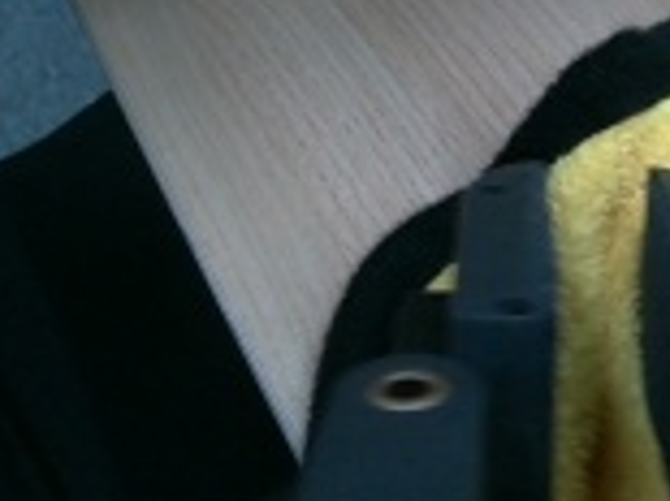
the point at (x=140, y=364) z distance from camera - 18.4 cm.
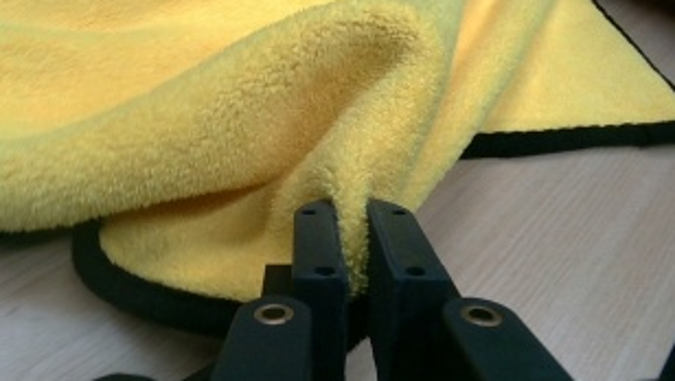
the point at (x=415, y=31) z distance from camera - 14.2 cm.
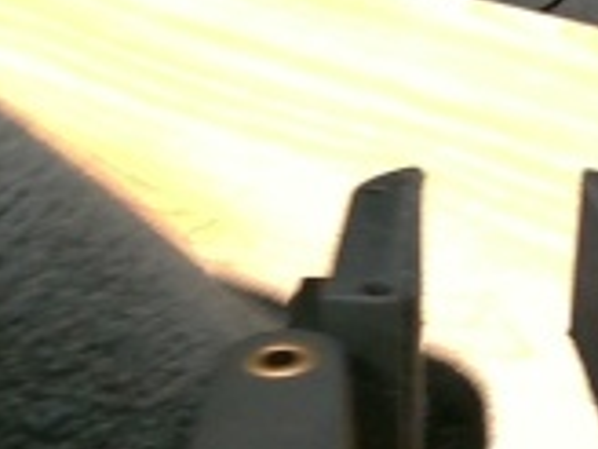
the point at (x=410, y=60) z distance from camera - 34.9 cm.
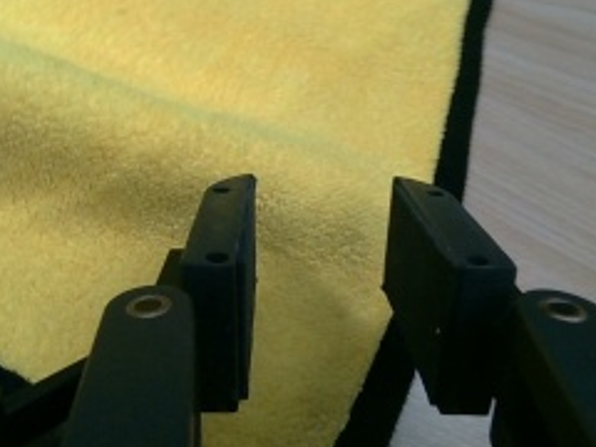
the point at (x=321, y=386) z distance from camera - 10.3 cm.
